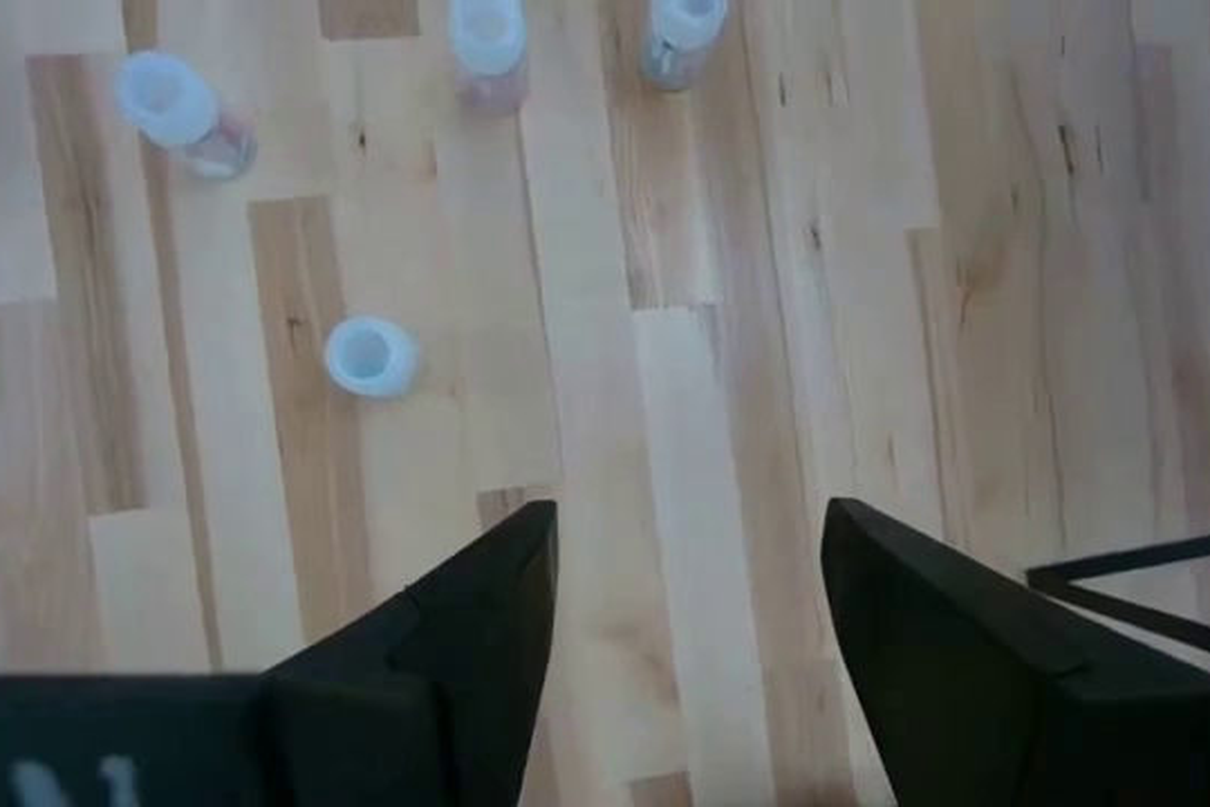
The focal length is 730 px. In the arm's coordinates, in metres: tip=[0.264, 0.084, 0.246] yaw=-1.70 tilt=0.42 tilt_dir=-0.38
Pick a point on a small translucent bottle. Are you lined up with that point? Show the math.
Small translucent bottle: pixel (164, 97)
Spot straight below the gripper: (589, 469)
Offset right in the image ≈ -0.174 m
Offset up in the image ≈ 0.151 m
Image right, in the arm's axes = (cos(yaw), sin(yaw)) = (cos(-1.70), sin(-1.70)) = (-0.129, -0.992)
Image up, in the arm's axes = (-sin(yaw), cos(yaw)) = (0.992, -0.129)
Move = offset right × image right + offset up × image up = -0.174 × (-0.129, -0.992) + 0.151 × (0.992, -0.129) = (0.172, 0.153) m
Target = tip + move = (0.264, 0.084) + (0.172, 0.153) = (0.436, 0.237) m
Distance to move = √(0.172² + 0.153²) = 0.230 m
Lined up (within 0.02 m)? 0.230 ≥ 0.02, so no
